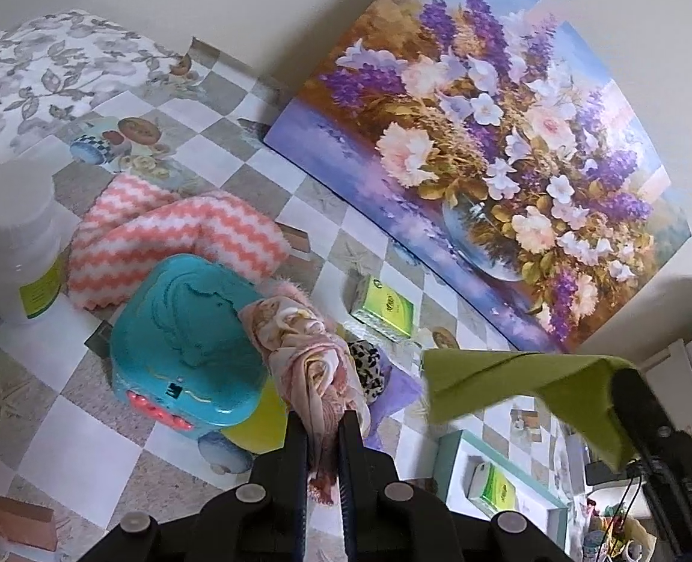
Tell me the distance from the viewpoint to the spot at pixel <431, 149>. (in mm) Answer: roughly 431 millimetres
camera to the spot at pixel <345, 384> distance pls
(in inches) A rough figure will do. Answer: roughly 5 inches
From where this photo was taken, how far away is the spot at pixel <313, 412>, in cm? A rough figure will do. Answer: roughly 11 centimetres
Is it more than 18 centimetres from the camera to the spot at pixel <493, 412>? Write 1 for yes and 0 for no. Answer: 1
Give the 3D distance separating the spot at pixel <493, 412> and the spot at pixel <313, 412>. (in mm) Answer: roughly 407 millimetres
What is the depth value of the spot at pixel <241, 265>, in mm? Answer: roughly 267 millimetres
